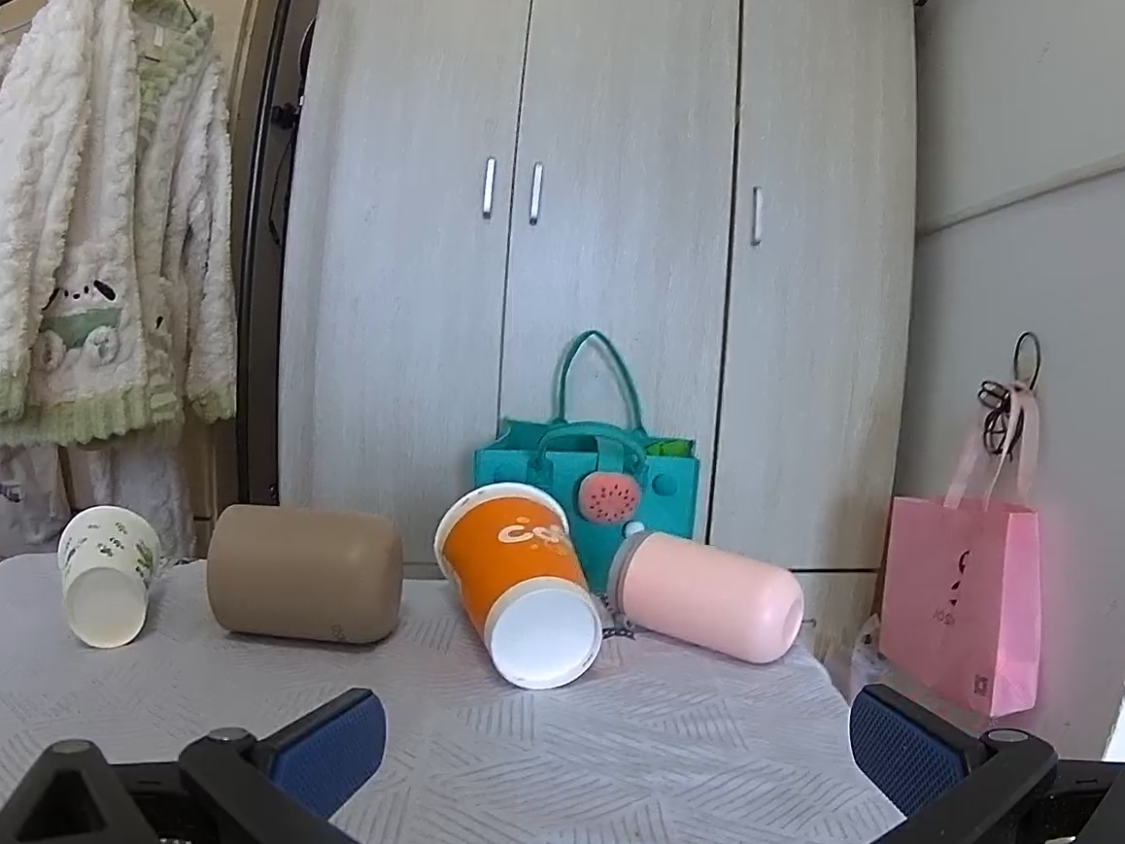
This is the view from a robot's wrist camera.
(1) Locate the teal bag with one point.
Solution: (591, 473)
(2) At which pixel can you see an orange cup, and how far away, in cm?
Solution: (522, 592), 36cm
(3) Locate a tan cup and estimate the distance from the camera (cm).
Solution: (303, 572), 37cm
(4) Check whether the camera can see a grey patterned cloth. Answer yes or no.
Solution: Yes.
